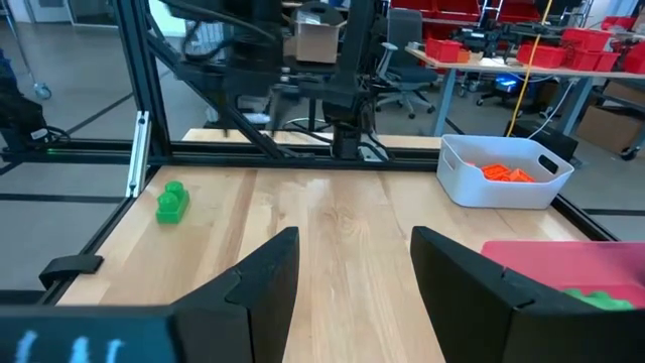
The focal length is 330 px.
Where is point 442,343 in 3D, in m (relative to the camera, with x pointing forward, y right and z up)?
(0.085, 0.031, -0.041)

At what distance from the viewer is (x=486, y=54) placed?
2278mm

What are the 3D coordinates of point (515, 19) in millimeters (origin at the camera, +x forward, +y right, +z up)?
(3535, 2098, 1789)

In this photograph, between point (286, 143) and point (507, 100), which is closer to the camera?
point (286, 143)

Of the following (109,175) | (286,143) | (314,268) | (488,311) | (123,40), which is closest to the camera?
(488,311)

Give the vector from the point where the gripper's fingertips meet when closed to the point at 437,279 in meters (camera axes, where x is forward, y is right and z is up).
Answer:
(-0.023, 0.020, -0.007)

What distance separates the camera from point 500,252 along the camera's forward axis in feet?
1.228

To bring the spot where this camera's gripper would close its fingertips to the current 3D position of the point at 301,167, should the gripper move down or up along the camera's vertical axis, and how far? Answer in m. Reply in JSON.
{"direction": "up", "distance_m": 0.049}

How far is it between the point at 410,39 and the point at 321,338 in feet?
10.437

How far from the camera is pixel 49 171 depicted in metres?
0.574

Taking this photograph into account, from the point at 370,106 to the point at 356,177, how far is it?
132mm

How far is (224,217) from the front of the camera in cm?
48.8

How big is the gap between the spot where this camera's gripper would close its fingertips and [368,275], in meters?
0.314

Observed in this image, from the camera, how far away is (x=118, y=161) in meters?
0.599

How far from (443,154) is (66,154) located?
688mm

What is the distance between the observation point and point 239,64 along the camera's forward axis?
14.31 inches

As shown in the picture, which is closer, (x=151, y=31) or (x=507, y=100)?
(x=151, y=31)

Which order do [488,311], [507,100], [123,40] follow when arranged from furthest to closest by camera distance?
1. [507,100]
2. [123,40]
3. [488,311]

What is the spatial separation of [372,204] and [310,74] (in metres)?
0.232

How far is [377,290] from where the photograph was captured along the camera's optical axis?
0.385m

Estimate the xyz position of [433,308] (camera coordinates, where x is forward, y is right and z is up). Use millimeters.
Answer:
(89, 30, -34)

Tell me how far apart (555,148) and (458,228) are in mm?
2433

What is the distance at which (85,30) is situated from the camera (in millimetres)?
5157

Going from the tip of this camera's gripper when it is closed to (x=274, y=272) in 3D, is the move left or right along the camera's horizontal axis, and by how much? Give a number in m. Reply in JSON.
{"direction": "left", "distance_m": 0.021}

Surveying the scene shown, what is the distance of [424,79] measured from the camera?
329.1 centimetres

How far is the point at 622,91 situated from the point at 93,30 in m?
6.928

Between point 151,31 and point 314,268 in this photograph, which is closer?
point 314,268
